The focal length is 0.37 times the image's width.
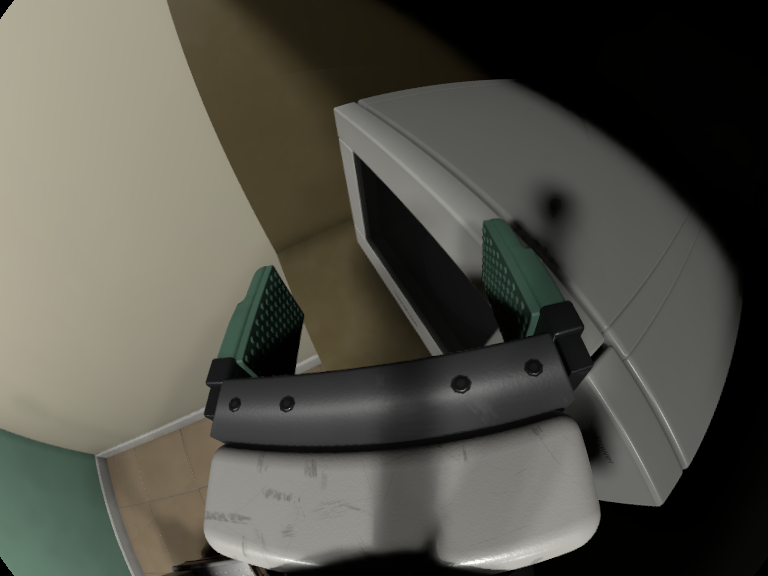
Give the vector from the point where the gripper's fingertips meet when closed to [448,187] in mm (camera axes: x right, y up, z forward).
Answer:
(48, 66, 61)

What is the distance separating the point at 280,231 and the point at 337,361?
25.3cm

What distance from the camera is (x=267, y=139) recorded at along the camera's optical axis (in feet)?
1.104

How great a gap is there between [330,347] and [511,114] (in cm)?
40.0

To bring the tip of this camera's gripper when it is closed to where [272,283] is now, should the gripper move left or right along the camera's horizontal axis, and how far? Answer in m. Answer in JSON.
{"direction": "left", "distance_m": 0.049}

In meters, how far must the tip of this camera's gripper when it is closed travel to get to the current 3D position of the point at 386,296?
0.325

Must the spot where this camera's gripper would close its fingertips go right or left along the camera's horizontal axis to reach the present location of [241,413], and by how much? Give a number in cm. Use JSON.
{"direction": "left", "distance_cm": 3.8}

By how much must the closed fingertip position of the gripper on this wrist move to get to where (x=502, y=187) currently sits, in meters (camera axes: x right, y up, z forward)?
(0.089, 0.068, 0.058)

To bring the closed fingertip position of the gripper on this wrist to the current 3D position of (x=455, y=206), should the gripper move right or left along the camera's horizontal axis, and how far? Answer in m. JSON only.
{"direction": "right", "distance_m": 0.049}

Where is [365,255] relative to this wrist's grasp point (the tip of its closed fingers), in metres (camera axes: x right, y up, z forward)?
(-0.032, 0.051, 0.370)

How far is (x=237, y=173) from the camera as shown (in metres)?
0.351

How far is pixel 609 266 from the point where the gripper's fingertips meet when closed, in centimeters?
15.5

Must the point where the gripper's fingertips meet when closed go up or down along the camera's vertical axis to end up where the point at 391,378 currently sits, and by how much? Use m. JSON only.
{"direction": "down", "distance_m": 0.029}

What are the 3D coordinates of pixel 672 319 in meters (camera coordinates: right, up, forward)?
(0.203, -0.022, 0.124)

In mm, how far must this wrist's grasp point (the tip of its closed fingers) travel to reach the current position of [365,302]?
324

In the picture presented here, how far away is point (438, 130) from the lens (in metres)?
0.235

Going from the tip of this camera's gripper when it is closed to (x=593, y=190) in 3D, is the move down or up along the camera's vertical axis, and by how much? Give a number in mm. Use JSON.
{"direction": "up", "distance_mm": 78}

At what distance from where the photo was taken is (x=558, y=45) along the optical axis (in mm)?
369

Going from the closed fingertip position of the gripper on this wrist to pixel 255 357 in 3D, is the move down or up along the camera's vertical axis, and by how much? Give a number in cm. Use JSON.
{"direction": "down", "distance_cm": 3.3}

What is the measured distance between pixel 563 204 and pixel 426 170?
0.110 m
